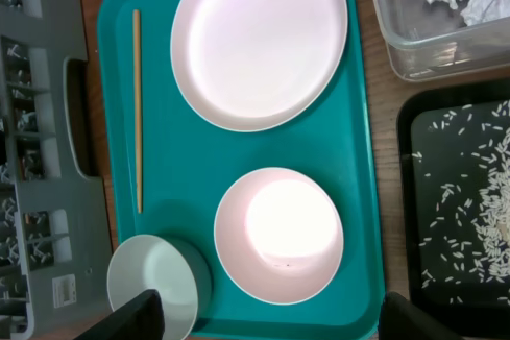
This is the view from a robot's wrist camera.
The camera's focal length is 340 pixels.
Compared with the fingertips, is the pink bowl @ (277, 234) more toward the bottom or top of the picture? Top.
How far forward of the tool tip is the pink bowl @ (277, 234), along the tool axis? Approx. 21.4 centimetres.
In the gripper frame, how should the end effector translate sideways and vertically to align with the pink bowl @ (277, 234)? Right by 0.7 centimetres, then down by 11.2 centimetres.
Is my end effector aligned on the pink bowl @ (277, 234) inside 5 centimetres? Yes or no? No
